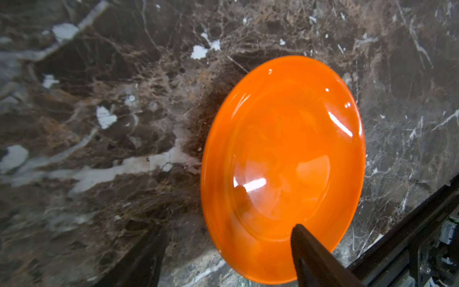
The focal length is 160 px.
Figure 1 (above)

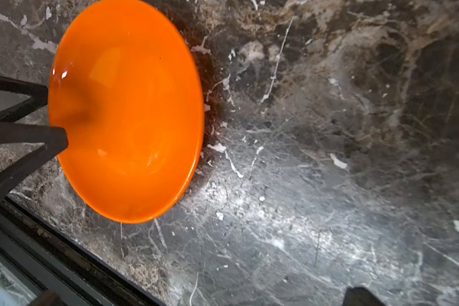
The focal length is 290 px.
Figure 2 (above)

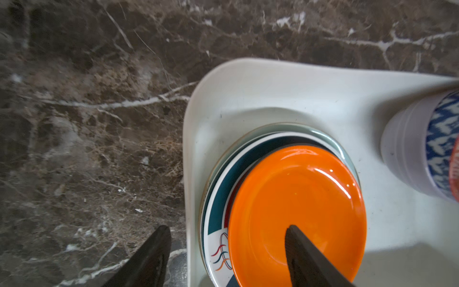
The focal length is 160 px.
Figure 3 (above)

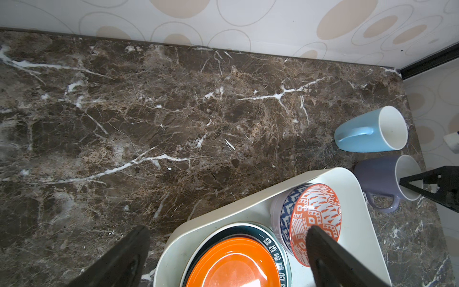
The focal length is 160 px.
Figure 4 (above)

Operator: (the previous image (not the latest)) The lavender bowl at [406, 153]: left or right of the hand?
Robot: right
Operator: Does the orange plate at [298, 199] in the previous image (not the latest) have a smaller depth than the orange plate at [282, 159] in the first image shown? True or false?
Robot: false
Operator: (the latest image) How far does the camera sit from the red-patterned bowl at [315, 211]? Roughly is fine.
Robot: 12 inches
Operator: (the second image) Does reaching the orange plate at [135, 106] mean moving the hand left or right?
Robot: left
